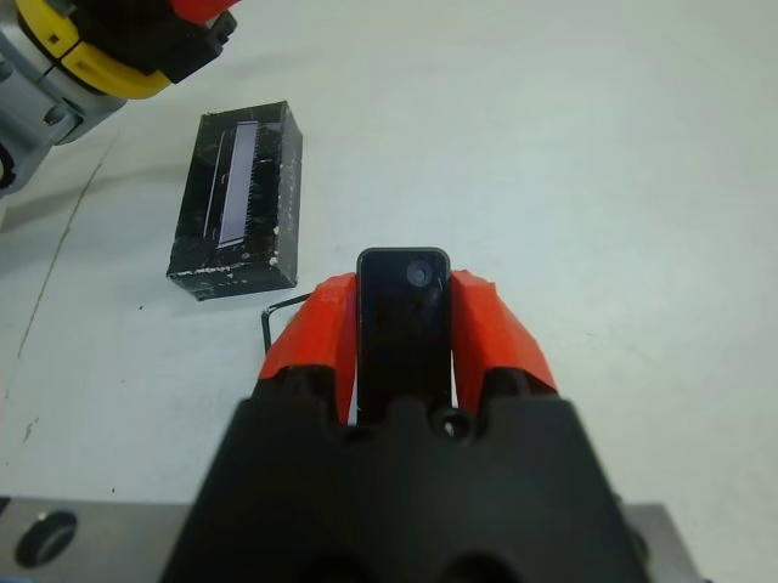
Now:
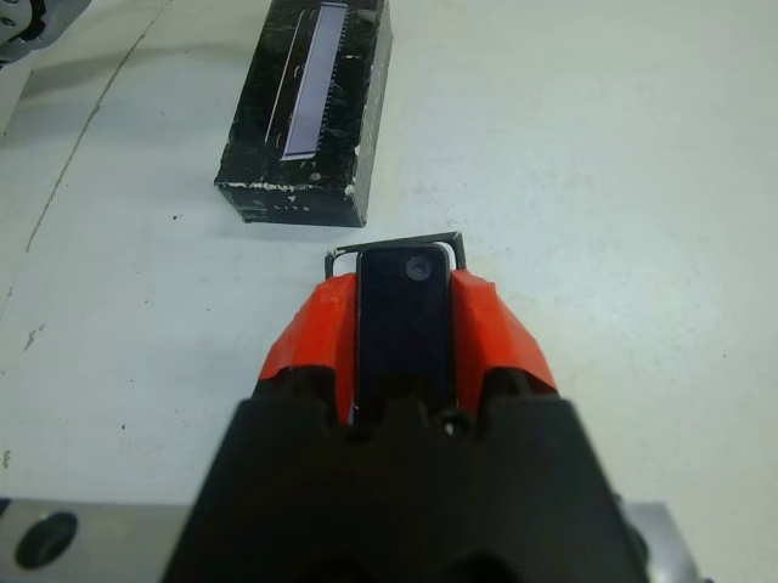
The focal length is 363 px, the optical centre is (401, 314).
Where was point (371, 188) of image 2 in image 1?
[298, 256]
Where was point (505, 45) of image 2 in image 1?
[389, 127]
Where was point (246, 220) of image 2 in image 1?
[199, 299]
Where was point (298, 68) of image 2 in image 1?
[224, 176]
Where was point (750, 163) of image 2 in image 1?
[589, 179]
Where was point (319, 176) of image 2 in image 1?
[248, 255]
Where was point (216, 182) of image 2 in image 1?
[168, 274]
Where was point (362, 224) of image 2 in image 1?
[294, 284]
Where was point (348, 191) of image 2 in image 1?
[272, 262]
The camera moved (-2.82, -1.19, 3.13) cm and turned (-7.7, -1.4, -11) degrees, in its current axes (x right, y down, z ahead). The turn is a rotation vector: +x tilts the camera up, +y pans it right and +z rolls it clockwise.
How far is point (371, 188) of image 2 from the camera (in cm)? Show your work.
Match in image 1: (298, 256)
Lens distortion: small
Corrected for the turn = (298, 256) rotated by (7.7, 1.4, 11) degrees = (322, 187)
Disparity in x = 322 − 371 = -49 px
Pixels from centre = 322 − 401 = -79 px
Depth = (focal length × move right − pixels from centre × move ahead) / disparity = (363 × (-2.82) − (-79) × 3.13) / (-49) = (-1023.66 − (-247.27)) / (-49) = -776.39 / (-49) = 15.8 cm
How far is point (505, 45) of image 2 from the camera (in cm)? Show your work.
Match in image 1: (389, 127)
Lens distortion: small
Corrected for the turn = (389, 127) rotated by (7.7, 1.4, 11) degrees = (441, 63)
Disparity in x = 441 − 505 = -64 px
Pixels from centre = 441 − 401 = 40 px
Depth = (focal length × move right − pixels from centre × move ahead) / disparity = (363 × (-2.82) − 40 × 3.13) / (-64) = (-1023.66 − 125.2) / (-64) = -1148.86 / (-64) = 18.0 cm
